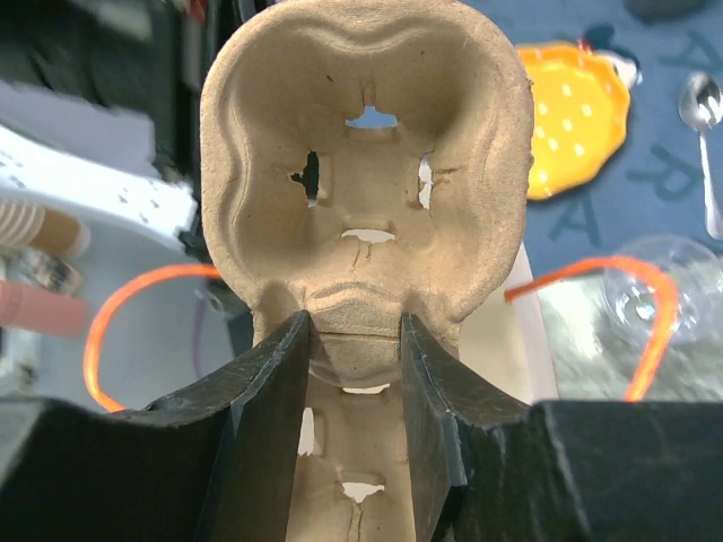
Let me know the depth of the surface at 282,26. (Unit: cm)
13.5cm
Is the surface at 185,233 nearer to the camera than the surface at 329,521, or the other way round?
the surface at 329,521
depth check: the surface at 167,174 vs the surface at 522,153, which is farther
the surface at 167,174
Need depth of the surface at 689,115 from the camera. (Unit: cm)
43.9cm
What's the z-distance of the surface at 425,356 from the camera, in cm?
10.2cm
